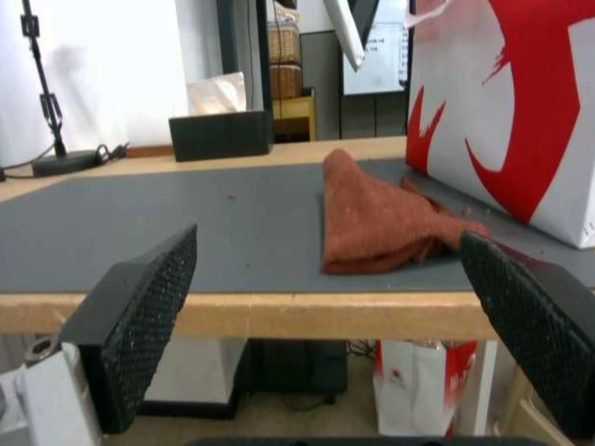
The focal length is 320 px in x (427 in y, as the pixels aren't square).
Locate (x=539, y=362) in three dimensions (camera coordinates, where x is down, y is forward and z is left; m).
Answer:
(0.027, 0.081, -0.064)

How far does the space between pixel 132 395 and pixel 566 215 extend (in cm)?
32.8

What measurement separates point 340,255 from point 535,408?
1.05 meters

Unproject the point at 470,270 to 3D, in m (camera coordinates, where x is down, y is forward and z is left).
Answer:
(0.013, 0.115, -0.064)

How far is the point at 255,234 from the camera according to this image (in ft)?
1.13

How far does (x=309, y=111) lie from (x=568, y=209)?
7.540 ft

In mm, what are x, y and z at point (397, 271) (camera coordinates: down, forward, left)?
(29, 250, -80)

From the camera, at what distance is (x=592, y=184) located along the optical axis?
242mm

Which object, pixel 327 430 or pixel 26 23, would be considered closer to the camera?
pixel 26 23

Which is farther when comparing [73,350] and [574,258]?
[574,258]

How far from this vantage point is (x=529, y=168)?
0.948 ft

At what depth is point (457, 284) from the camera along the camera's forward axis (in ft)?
0.75

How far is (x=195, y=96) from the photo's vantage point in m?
0.75

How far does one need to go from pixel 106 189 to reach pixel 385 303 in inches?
22.13

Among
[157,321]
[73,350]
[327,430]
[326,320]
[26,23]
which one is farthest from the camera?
[327,430]

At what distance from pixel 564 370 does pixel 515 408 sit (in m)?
1.18

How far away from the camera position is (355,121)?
2828mm

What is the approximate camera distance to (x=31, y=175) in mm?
786

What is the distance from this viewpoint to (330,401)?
1209mm

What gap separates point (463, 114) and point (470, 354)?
0.83m

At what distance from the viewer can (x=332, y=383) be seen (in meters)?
1.19

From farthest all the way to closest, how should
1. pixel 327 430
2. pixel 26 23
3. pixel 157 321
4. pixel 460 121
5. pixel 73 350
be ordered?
pixel 327 430 > pixel 26 23 > pixel 460 121 > pixel 157 321 > pixel 73 350

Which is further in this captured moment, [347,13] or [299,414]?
[299,414]
